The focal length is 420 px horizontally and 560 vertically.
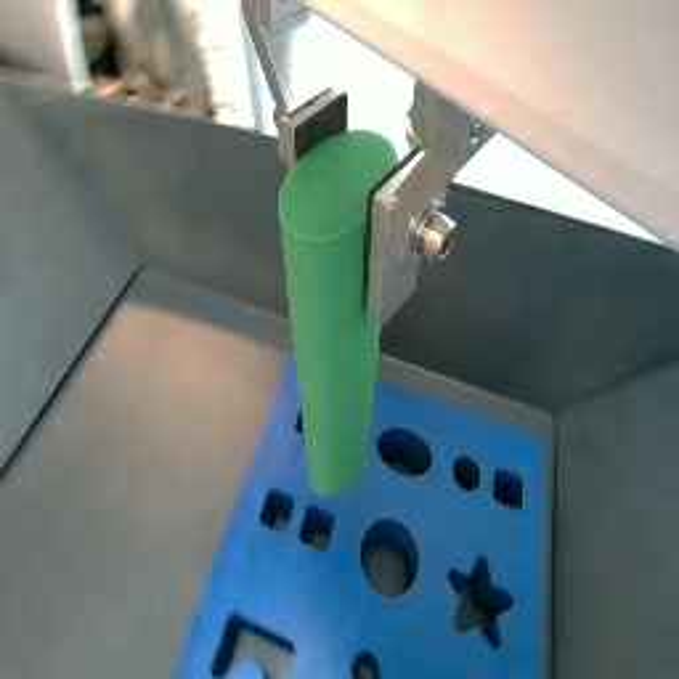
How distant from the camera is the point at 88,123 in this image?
431 mm

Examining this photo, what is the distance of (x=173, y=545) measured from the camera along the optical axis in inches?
14.08

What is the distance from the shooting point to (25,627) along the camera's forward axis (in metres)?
0.328

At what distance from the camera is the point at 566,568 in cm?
33.6

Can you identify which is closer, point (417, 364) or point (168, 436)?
point (168, 436)

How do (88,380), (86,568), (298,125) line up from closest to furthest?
(298,125)
(86,568)
(88,380)

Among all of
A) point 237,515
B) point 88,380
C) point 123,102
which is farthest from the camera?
point 88,380

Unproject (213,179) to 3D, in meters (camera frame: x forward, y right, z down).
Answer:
(0.416, -0.119, -0.121)

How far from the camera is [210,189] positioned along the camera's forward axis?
16.63 inches

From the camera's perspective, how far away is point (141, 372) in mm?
440

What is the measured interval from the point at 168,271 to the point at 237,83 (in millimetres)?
187

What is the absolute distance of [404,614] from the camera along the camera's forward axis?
28.6cm

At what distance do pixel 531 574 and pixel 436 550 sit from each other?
0.226 ft

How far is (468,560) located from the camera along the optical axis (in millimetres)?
302

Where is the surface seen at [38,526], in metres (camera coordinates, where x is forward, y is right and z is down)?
(0.365, -0.261, 0.125)

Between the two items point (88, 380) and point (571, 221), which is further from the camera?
point (88, 380)

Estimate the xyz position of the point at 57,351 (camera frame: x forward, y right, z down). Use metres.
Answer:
(0.434, -0.291, 0.010)

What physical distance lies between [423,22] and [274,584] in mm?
288

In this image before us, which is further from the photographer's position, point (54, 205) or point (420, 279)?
point (54, 205)

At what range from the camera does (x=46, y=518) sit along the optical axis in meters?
0.368

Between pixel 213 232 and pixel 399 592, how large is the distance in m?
0.324

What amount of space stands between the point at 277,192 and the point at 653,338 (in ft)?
1.138

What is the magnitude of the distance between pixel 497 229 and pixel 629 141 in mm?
317
